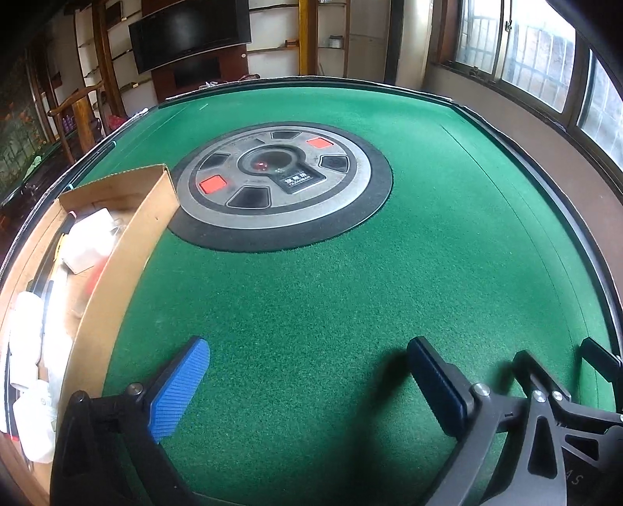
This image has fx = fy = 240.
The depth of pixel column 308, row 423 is 9 centimeters.
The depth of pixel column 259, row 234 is 16 centimeters.
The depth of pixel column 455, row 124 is 34 centimeters.
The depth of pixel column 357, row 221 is 17 centimeters.
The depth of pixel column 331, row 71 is 159 centimeters.
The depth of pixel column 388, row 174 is 20 centimeters.
